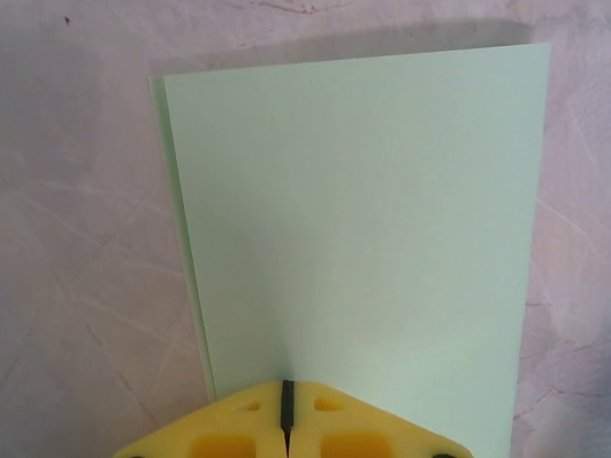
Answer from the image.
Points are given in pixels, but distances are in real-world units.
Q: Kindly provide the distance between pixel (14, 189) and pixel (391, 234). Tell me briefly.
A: approx 0.07 meters
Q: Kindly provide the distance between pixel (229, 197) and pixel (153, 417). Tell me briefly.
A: approx 0.04 meters
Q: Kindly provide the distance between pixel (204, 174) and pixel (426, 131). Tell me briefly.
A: approx 0.05 meters
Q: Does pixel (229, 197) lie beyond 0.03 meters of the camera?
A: Yes.
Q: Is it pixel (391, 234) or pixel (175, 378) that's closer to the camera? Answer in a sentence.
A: It's pixel (175, 378).
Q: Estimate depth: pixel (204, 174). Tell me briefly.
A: Estimated at 0.07 meters.
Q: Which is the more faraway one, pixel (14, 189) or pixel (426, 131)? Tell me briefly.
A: Looks like pixel (426, 131).
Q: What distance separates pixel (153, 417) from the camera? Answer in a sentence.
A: I'd say 0.08 meters.
